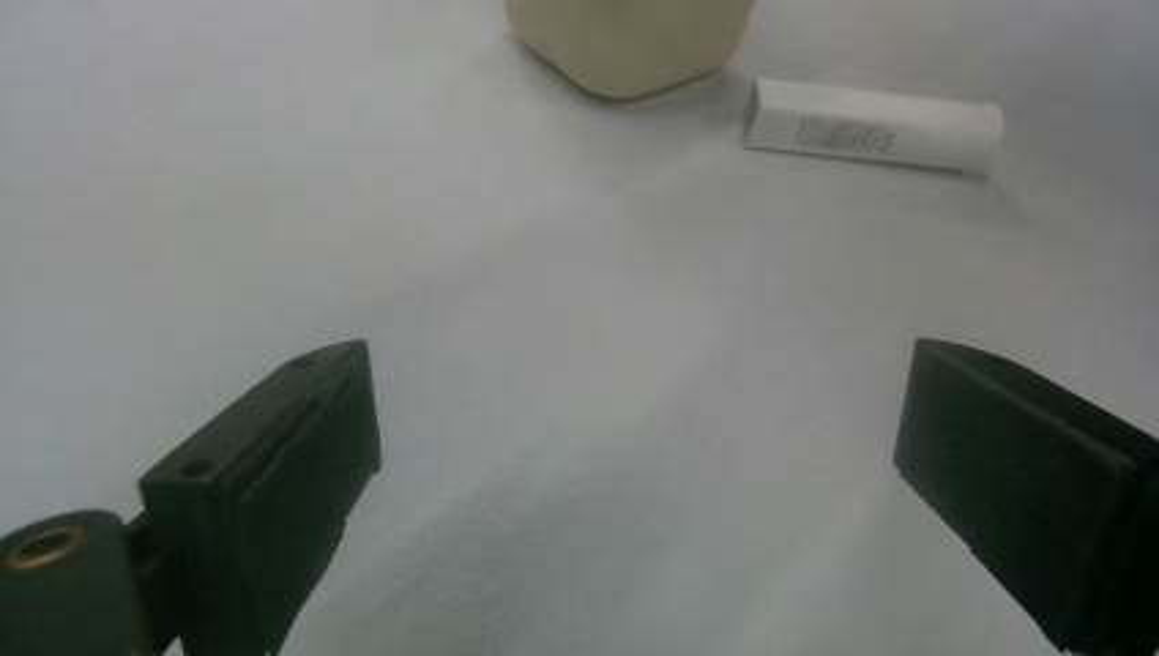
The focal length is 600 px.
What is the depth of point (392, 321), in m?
0.162
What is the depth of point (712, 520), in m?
0.138
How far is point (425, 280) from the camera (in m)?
0.172
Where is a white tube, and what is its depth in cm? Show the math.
Location: (815, 118)
Edges: (748, 112), (998, 141)
Span in the image = √((998 - 748)² + (141 - 112)²) = 252 px
Real span ≈ 9.1 cm
Distance = focal length × real span / span in the image = 600 × 9.1 / 252 = 21.7 cm
